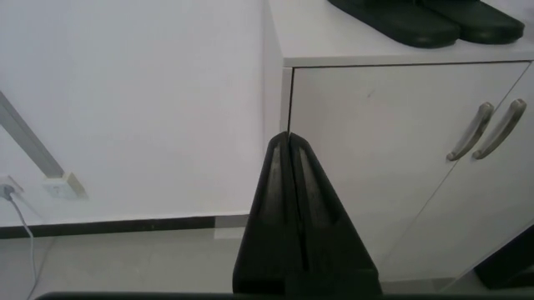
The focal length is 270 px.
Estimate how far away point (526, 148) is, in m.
0.36
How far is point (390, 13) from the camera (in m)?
0.28
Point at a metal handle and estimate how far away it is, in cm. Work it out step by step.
Pixel: (479, 124)
Endpoints: (454, 160), (491, 105)
Span in pixels = √((491 - 454)² + (160 - 105)²) = 66 px
Physical span ≈ 8.0 cm
Depth = focal length · physical span / span in pixels = 270 · 8.0 / 66 = 32.7 cm
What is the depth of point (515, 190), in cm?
43.4
